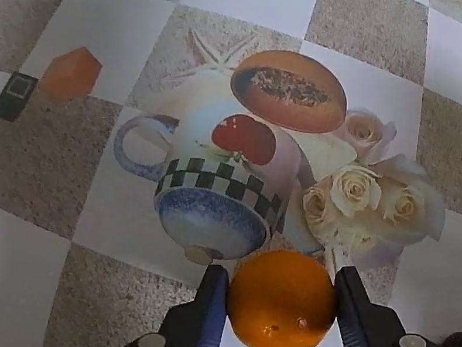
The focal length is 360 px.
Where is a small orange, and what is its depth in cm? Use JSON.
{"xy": [282, 298], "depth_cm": 10.6}
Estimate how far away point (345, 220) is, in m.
0.147
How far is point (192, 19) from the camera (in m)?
0.162
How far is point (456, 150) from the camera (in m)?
0.166
